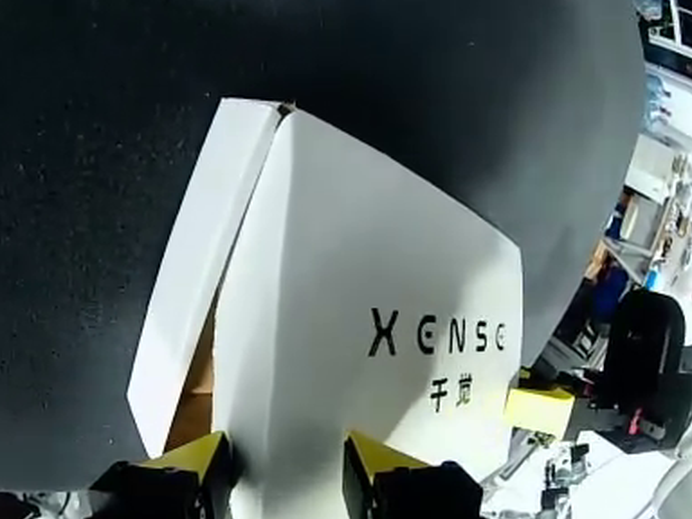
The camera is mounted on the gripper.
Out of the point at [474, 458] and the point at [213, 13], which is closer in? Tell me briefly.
The point at [213, 13], I think.
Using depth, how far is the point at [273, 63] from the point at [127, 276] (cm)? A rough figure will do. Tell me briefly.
About 10 cm.
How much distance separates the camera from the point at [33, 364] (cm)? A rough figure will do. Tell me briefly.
About 11 cm from the camera.
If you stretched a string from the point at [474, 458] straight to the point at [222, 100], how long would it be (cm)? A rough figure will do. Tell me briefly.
Around 23 cm, point to point.
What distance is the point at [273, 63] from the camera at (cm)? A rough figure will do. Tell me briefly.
Its depth is about 13 cm.
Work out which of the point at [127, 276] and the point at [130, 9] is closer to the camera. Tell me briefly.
The point at [130, 9] is nearer the lens.
